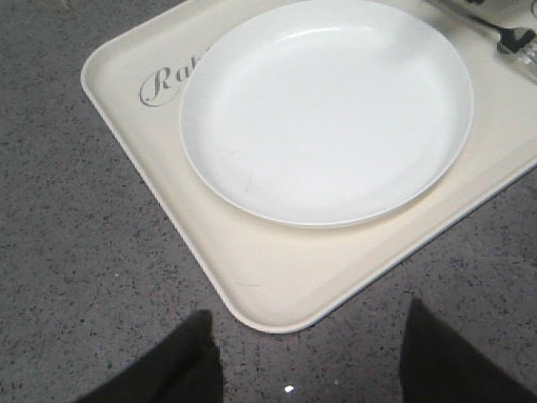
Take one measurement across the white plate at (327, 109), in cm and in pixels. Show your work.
Actual span ≈ 18.1 cm
Edge pixels: (180, 113), (472, 113)
Span in the image = 472 - 180 = 292 px
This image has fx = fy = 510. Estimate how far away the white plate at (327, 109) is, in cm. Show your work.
Depth = focal length × actual span / span in the image = 510 × 18.1 / 292 = 31.6 cm
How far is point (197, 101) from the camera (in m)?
0.341
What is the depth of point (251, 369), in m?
0.266
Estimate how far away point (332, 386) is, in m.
0.257
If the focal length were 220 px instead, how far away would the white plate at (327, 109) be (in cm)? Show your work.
Depth = focal length × actual span / span in the image = 220 × 18.1 / 292 = 13.6 cm
